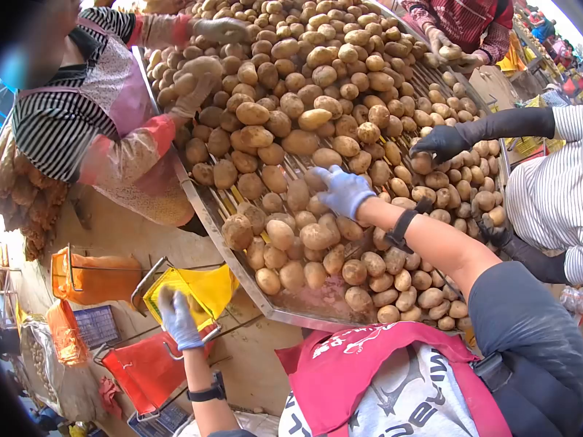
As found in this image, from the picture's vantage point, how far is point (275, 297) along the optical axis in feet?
1.65

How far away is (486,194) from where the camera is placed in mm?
408

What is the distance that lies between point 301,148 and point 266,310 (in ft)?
1.23

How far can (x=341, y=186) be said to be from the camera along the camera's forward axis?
0.41 meters

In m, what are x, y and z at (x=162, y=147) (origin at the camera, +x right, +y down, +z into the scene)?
(-0.304, -0.163, 0.440)

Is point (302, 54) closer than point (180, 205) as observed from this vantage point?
Yes

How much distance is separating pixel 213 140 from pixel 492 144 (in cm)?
90.6

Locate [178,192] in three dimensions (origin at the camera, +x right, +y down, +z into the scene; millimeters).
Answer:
(-408, -92, 727)

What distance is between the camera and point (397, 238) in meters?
0.35

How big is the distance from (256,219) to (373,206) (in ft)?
0.82

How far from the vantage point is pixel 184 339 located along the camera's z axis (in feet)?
1.07

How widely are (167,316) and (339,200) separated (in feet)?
1.30

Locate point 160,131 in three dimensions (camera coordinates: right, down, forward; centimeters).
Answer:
(-29.6, -19.2, 41.2)

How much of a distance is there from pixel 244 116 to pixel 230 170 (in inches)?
5.07

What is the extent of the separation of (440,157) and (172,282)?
32.36 inches

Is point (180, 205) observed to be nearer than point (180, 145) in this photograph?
No

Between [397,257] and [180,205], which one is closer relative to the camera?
[397,257]

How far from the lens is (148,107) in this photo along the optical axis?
460 millimetres

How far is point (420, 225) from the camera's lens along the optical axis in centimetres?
31.1

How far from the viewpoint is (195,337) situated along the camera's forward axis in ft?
1.09

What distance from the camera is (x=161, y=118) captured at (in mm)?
416
